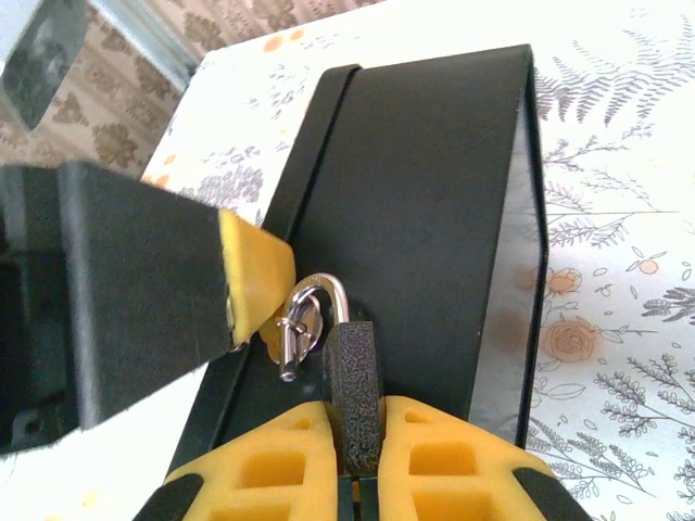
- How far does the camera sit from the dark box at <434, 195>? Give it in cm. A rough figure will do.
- Around 13cm.
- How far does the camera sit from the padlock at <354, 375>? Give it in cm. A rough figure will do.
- Around 8cm.
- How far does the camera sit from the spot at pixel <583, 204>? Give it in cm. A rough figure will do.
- Around 29cm.
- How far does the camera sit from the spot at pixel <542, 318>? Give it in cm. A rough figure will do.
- Around 27cm.
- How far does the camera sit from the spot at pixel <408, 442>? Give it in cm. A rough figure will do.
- Around 7cm.
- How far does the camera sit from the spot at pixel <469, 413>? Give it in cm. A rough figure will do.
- Around 10cm.
